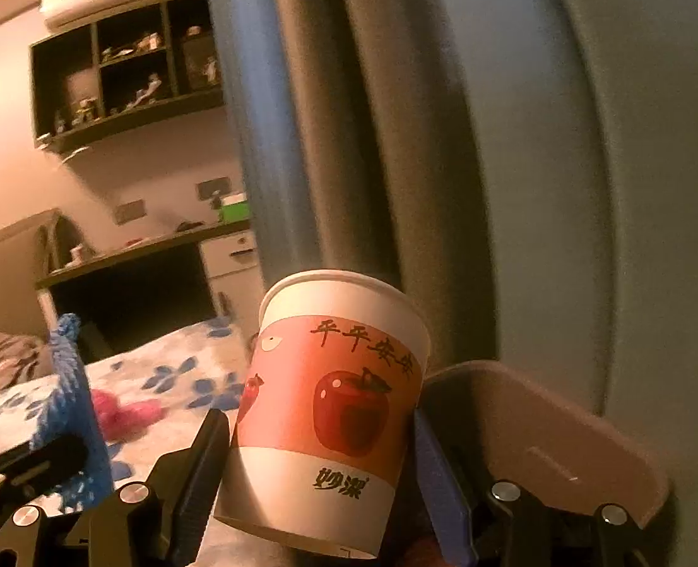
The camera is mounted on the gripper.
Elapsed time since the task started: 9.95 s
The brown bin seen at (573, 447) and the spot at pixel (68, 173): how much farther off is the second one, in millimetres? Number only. 1363
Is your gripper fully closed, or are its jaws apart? Open, jaws apart around a cup
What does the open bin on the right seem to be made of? Plastic
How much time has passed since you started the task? 9.95 s have passed since the task started.
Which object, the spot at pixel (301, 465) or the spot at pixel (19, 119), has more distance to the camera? spot at pixel (19, 119)
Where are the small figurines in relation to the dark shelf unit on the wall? On its shelves
